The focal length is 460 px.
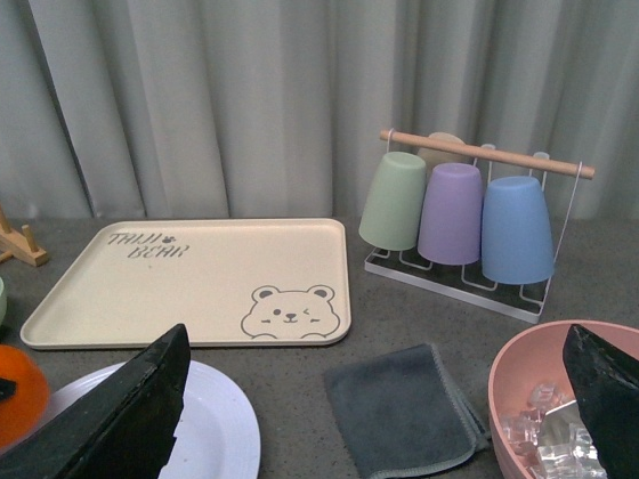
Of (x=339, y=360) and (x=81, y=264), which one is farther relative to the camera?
(x=81, y=264)

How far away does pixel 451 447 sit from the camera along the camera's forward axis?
15.32 inches

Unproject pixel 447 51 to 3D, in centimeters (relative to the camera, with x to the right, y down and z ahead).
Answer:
(18.7, -27.3, 64.9)

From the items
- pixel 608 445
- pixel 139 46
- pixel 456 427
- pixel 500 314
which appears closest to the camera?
pixel 608 445

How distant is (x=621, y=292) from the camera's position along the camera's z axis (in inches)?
22.93

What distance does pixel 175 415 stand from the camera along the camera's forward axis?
9.3 centimetres

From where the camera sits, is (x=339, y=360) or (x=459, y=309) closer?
(x=339, y=360)

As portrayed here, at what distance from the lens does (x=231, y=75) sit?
658 millimetres

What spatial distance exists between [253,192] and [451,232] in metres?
0.354

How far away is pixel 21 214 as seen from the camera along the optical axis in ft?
2.578

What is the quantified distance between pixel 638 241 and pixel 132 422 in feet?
2.667

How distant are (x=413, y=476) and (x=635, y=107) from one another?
2.095 ft

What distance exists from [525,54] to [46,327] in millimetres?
734

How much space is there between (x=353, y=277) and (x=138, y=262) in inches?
12.30

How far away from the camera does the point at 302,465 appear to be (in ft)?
1.274

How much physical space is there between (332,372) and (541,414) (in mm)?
197

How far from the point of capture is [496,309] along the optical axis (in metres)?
0.557

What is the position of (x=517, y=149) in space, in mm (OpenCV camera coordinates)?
(313, -142, 707)

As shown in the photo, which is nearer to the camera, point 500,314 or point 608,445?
point 608,445

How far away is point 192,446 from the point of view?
39.8 cm

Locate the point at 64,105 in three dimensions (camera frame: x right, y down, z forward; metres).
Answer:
(-0.371, -0.196, 0.663)

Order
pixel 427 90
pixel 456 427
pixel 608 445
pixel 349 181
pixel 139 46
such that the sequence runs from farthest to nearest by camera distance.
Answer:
1. pixel 349 181
2. pixel 427 90
3. pixel 139 46
4. pixel 456 427
5. pixel 608 445

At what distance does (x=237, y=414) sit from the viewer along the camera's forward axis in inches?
15.95
